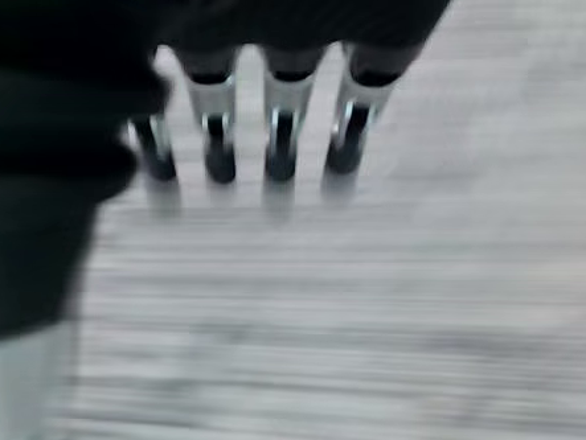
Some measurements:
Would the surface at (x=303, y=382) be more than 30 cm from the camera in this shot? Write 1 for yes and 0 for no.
1
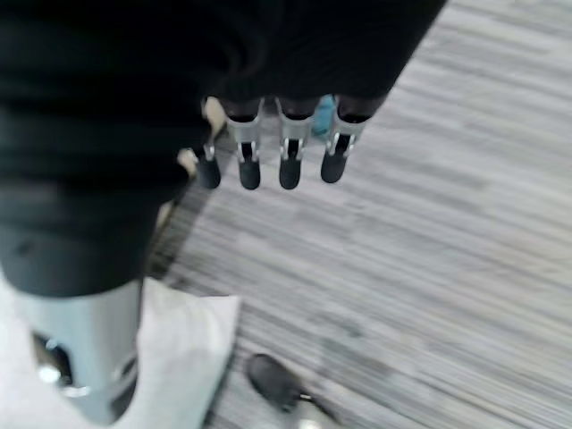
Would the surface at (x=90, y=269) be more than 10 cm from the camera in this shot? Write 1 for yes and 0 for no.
0
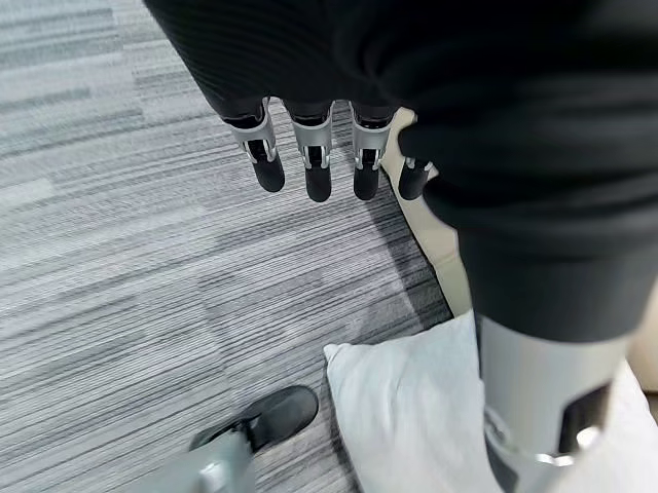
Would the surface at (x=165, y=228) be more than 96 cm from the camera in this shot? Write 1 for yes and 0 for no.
0
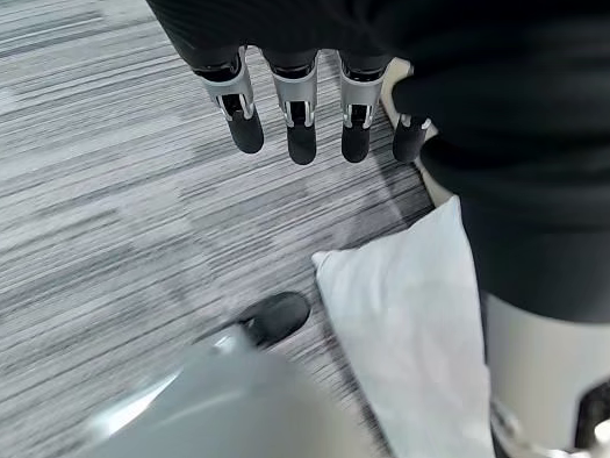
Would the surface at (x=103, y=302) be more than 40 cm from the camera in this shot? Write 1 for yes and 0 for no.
1
